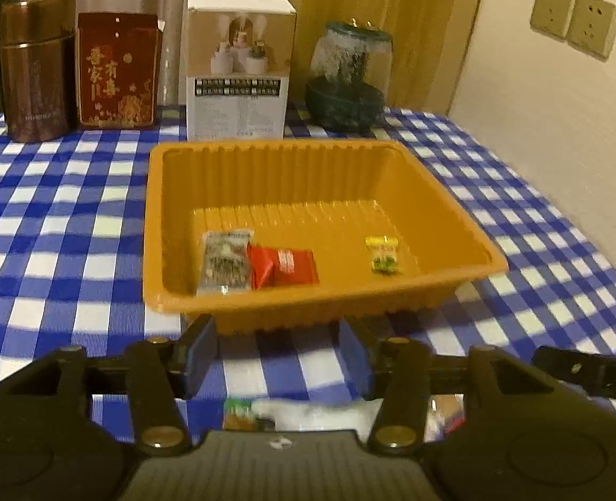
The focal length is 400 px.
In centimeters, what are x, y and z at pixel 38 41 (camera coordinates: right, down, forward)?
(-33.2, -25.6, 35.7)

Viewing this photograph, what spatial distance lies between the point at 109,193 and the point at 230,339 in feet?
0.725

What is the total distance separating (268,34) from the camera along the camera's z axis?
0.432m

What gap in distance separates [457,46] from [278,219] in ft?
1.840

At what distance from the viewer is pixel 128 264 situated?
31.4 cm

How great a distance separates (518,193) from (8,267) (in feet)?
2.181

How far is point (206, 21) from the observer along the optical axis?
0.401 m

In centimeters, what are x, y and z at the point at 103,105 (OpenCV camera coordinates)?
(-27.2, -19.2, 45.6)

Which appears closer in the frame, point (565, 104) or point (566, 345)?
point (566, 345)

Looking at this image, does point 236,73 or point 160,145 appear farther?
point 236,73

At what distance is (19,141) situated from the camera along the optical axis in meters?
0.418

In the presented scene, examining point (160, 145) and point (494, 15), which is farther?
point (494, 15)

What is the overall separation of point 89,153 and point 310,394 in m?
0.392

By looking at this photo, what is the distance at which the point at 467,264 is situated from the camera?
32.9 centimetres

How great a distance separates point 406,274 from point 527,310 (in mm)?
137

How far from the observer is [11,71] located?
1.179 feet

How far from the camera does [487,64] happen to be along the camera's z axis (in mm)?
644

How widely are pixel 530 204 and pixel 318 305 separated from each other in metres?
0.437

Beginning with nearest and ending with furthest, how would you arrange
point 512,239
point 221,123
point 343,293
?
point 343,293
point 512,239
point 221,123

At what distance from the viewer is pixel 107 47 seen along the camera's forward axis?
0.406 m

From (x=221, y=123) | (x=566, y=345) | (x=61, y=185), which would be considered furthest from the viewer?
(x=221, y=123)

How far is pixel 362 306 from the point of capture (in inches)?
11.73

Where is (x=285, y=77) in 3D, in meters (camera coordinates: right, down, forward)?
(-0.027, -0.223, 0.478)
